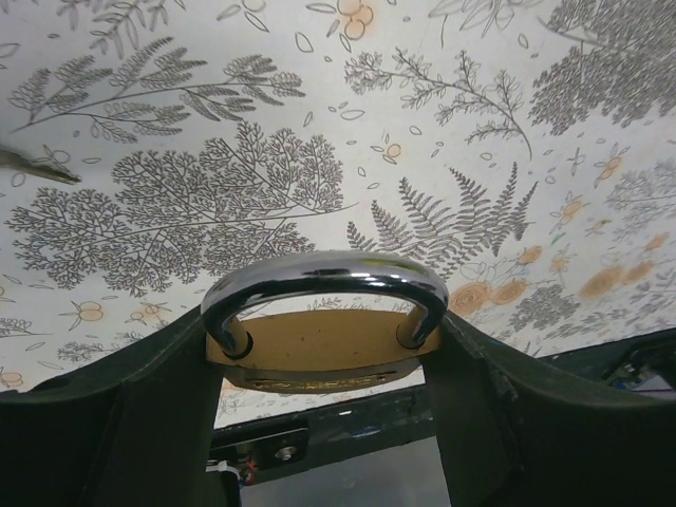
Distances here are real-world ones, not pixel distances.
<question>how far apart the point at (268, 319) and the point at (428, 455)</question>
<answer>501mm</answer>
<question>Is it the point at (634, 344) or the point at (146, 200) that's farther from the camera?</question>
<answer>the point at (634, 344)</answer>
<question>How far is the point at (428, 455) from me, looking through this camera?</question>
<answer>539mm</answer>
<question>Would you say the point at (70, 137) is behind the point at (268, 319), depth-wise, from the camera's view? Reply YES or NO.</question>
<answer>YES</answer>
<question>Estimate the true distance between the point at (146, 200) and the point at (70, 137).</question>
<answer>39mm</answer>
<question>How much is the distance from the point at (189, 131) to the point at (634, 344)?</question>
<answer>563mm</answer>
